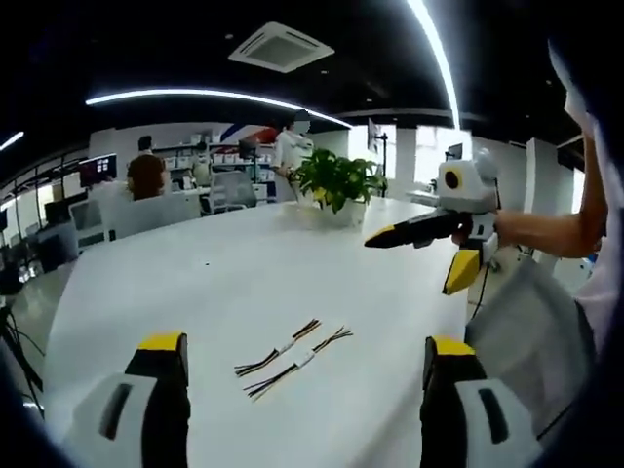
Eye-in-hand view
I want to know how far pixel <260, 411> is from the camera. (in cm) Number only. 16.7
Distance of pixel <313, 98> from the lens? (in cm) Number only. 408.3
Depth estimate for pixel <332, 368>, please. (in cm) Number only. 23.6
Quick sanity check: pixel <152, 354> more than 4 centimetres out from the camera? Yes.
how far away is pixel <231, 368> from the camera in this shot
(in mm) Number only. 224
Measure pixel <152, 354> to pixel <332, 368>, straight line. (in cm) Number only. 23.3
